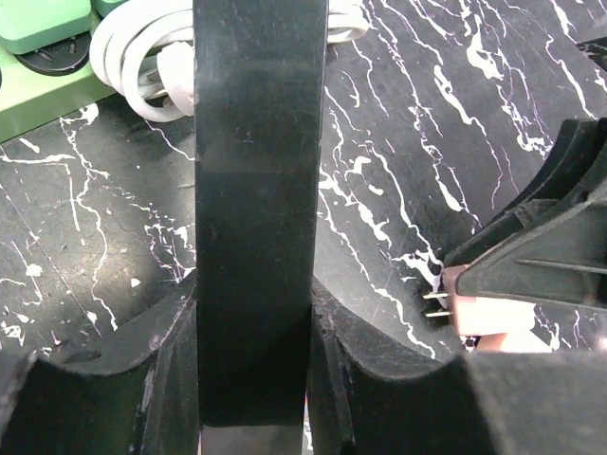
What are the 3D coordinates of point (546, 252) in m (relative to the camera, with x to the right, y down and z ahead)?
(0.134, 0.014, 0.240)

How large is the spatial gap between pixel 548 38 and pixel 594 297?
10.62 inches

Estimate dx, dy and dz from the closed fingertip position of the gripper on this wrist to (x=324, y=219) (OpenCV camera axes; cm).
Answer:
(3.1, -2.4, 11.6)

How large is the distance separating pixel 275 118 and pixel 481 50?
32.6 centimetres

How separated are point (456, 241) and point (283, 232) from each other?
235 millimetres

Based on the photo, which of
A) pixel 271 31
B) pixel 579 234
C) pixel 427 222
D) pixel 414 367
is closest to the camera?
pixel 414 367

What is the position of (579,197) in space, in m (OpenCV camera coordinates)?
(0.144, -0.016, 0.230)

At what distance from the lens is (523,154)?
35.5cm

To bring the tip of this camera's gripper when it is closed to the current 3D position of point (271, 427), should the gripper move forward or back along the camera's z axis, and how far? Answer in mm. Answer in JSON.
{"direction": "back", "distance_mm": 29}

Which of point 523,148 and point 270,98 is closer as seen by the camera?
point 270,98

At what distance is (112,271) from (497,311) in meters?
0.232

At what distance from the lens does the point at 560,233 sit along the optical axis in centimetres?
23.6

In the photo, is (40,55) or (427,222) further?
(427,222)

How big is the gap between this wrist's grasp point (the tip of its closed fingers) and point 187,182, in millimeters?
105

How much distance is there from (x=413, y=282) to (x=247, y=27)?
228 millimetres

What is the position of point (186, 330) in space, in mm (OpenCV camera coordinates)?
(-28, 25, 97)

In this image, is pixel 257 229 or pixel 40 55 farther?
pixel 40 55

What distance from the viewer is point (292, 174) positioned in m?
0.100

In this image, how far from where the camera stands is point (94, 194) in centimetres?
20.7

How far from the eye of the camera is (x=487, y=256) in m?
0.250

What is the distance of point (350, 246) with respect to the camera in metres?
0.269

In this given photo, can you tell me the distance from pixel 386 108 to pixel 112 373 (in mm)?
283

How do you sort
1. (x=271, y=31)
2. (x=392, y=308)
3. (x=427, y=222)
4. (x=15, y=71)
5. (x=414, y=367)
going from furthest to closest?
(x=427, y=222)
(x=392, y=308)
(x=15, y=71)
(x=271, y=31)
(x=414, y=367)

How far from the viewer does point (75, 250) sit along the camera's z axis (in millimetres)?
198

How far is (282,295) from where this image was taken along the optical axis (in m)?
0.108

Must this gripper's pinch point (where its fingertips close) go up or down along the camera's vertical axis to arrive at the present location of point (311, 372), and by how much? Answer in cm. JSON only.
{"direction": "down", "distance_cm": 2.0}

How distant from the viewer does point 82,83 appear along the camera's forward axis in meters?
0.192
